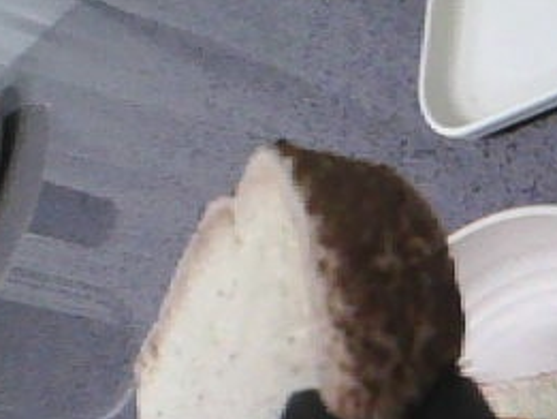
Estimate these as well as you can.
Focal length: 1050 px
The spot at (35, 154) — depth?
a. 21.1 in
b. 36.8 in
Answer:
b.
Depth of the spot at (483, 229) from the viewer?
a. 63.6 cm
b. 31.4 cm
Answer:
b.
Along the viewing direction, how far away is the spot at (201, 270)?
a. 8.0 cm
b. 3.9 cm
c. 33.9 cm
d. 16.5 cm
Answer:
d.
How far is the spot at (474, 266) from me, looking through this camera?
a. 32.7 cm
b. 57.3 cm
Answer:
a.
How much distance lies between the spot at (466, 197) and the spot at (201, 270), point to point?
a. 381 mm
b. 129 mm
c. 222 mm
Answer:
c.
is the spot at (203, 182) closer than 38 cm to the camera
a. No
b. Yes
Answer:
a.
